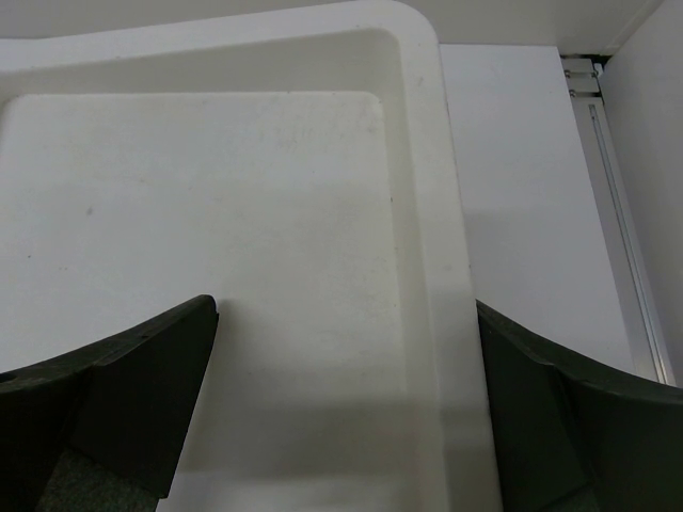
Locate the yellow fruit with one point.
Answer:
yellow fruit not visible
